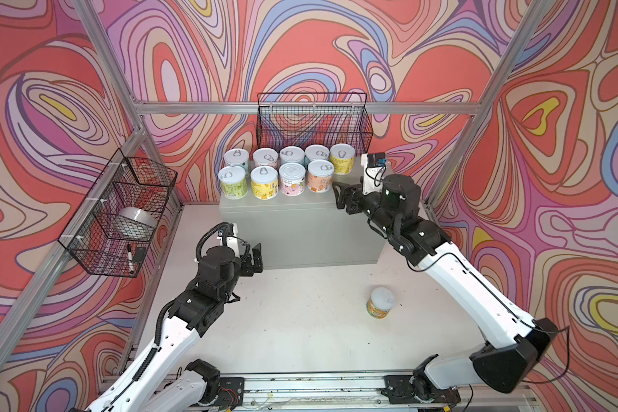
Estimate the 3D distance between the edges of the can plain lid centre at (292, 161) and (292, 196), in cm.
10.3
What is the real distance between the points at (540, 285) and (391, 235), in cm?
52.7
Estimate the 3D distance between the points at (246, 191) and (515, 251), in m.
0.829
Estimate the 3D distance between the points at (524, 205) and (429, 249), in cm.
51.9
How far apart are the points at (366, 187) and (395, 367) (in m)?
0.573
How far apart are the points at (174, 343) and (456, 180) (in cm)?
116.6
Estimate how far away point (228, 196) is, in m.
0.749
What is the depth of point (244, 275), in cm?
67.3
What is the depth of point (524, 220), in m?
0.769
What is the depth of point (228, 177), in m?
0.726
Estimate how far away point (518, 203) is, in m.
0.787
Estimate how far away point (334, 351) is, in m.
0.824
